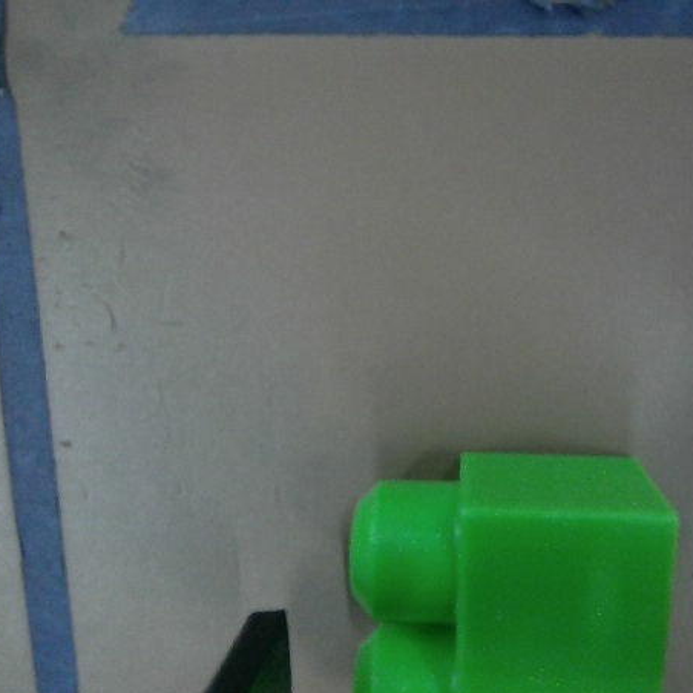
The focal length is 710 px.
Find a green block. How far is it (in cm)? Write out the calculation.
Pixel: (515, 581)
Opposite edges: (356, 594), (669, 594)
Size in the image = 669 − 356 = 313 px
Actual size ≈ 5.6 cm
Distance = focal length × actual size / size in the image = 710 × 5.6 / 313 = 12.7 cm
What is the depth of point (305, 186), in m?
0.142
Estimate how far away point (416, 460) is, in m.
0.154
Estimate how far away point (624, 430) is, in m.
0.152
